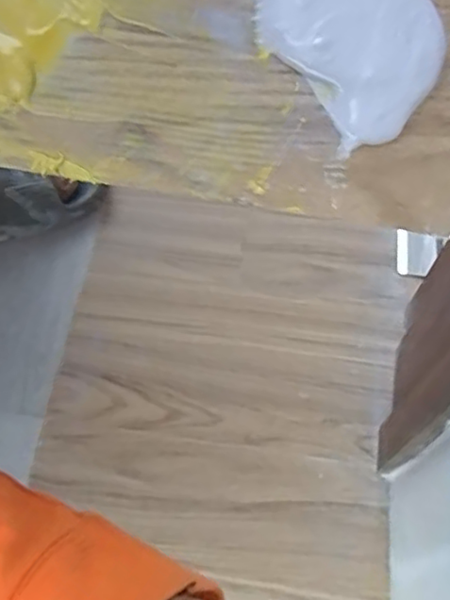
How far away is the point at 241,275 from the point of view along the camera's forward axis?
0.640 m

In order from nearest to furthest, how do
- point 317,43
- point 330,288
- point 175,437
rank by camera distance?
point 317,43, point 175,437, point 330,288

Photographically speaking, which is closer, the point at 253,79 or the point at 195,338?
the point at 253,79

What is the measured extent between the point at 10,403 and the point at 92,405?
75 mm

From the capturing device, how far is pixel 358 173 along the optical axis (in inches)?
8.25

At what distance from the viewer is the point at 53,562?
248 millimetres

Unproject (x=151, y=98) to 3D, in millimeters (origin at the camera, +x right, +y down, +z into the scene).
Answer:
(-25, -69, 206)

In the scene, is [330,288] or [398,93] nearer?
[398,93]

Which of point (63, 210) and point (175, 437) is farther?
point (63, 210)

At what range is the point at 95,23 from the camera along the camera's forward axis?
0.203 metres

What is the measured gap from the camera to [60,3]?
0.202 m

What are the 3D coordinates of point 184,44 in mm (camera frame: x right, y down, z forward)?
(-14, -86, 204)

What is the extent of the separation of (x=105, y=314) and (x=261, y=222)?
0.617 ft

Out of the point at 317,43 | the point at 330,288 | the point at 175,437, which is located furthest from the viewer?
the point at 330,288

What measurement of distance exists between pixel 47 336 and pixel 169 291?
125mm

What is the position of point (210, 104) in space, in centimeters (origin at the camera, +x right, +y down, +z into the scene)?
(-0.5, -6.7, 20.7)

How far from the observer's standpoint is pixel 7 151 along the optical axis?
0.210 m

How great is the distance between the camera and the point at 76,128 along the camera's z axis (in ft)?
0.684

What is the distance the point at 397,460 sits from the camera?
503 millimetres

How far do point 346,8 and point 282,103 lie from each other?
0.037 m

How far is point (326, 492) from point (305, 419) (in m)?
0.063

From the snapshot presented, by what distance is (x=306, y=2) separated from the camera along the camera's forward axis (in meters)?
0.201
